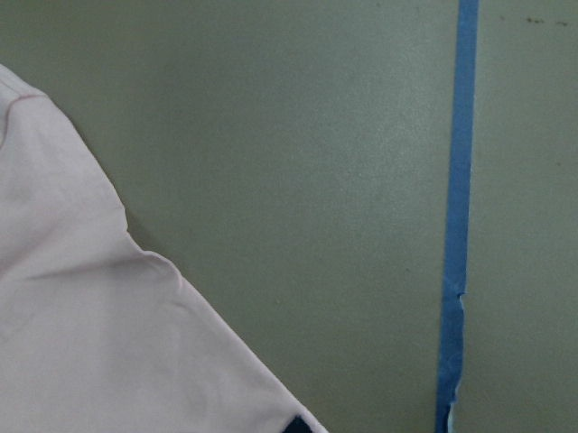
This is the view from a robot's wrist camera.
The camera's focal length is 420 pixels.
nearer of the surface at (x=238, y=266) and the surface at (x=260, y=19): the surface at (x=238, y=266)
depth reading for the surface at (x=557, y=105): 20.6 centimetres
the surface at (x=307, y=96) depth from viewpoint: 21.0 centimetres
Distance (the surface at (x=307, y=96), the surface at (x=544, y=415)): 17.5 centimetres
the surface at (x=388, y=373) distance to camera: 17.5 centimetres
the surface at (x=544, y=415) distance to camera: 16.9 centimetres
